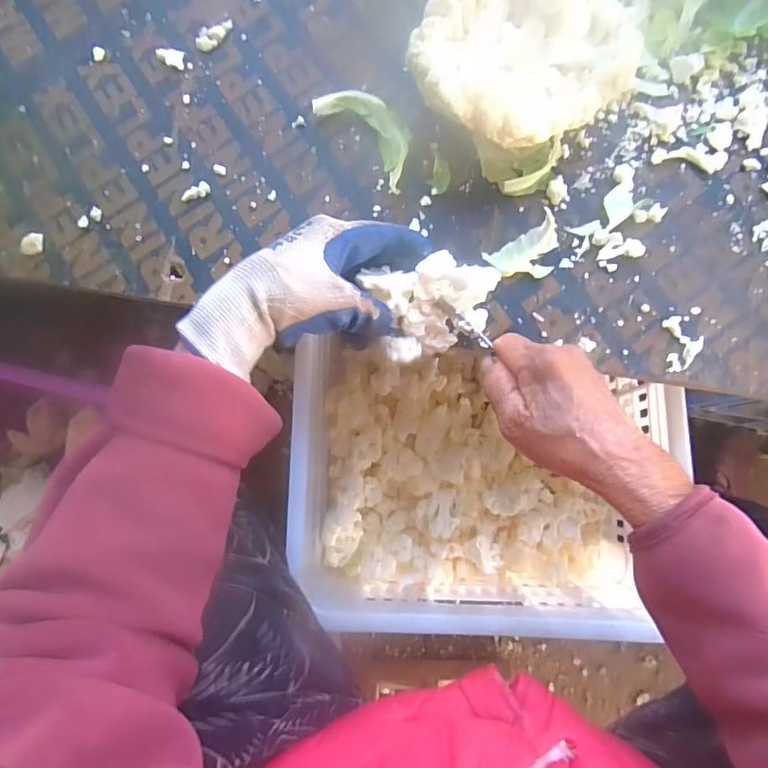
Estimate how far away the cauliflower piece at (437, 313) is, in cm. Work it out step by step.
Endpoints: (357, 278), (500, 274)
Real size ≈ 10.0 cm
Size in pixels = √((500 − 357)² + (278 − 274)²) = 143 px
Focal length ≈ 500 px
Distance = focal length × real size / size in pixels = 500 × 10.0 / 143 = 35.0 cm
